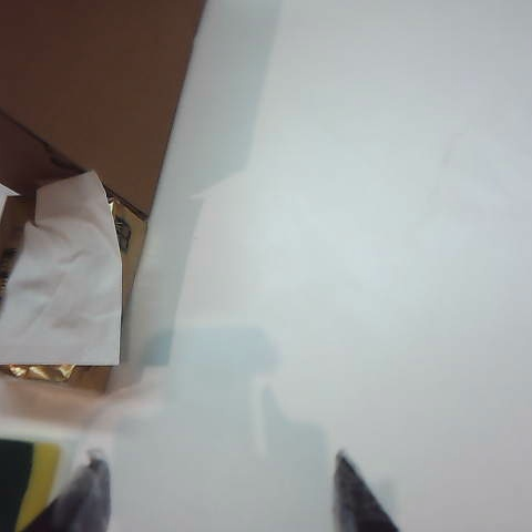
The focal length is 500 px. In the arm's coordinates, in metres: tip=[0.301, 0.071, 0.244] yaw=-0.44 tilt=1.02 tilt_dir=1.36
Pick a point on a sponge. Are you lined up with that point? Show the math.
Sponge: pixel (0, 483)
Where the gripper would land, going straight down: (396, 486)
Gap right in the image ≈ -0.256 m
Gap up in the image ≈ -0.002 m
Image right, in the arm's axes = (cos(yaw), sin(yaw)) = (cos(-0.44), sin(-0.44)) = (0.905, -0.426)
Image up, in the arm's axes = (-sin(yaw), cos(yaw)) = (0.426, 0.905)
Move = gap right · image right + gap up · image up = -0.256 · (0.905, -0.426) + (-0.002) · (0.426, 0.905) = (-0.233, 0.107) m
Goal = tip + move = (0.301, 0.071) + (-0.233, 0.107) = (0.068, 0.178) m
Length of the move = √((-0.233)² + 0.107²) = 0.256 m
Lined up (within 0.02 m)? 0.256 ≥ 0.02, so no
